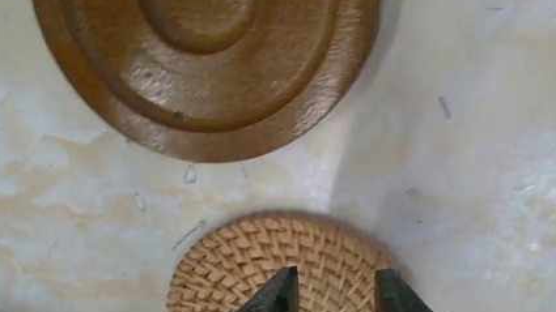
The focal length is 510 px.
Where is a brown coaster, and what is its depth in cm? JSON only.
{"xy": [208, 12], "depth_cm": 15.7}
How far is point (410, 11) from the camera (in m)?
0.15
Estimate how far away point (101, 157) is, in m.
0.19
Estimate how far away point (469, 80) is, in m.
0.16
